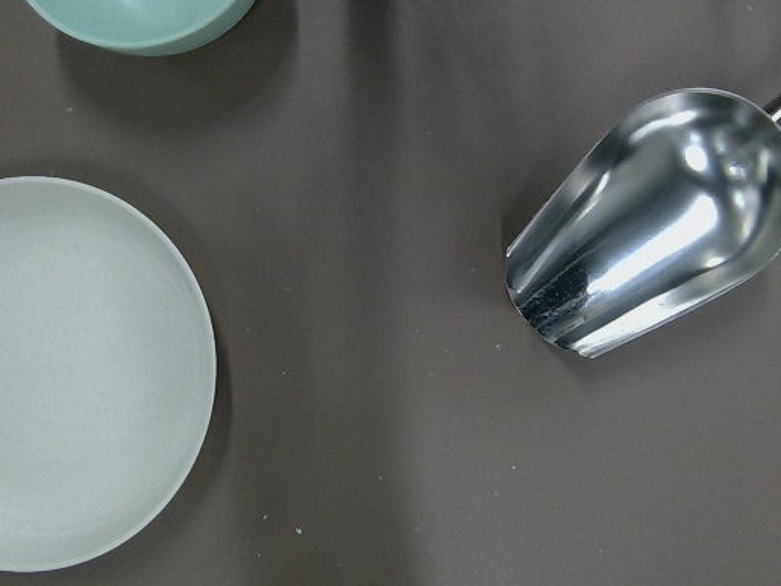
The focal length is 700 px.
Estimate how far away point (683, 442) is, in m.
0.363
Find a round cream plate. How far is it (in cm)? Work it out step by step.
Position in the image: (78, 339)
Edge pixels: (78, 184), (78, 562)
Apparent size = 562 − 184 = 378 px
True size ≈ 19.5 cm
Distance = focal length × true size ÷ apparent size = 700 × 19.5 ÷ 378 = 36.1 cm
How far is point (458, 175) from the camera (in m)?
0.377
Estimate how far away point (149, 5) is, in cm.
38.1
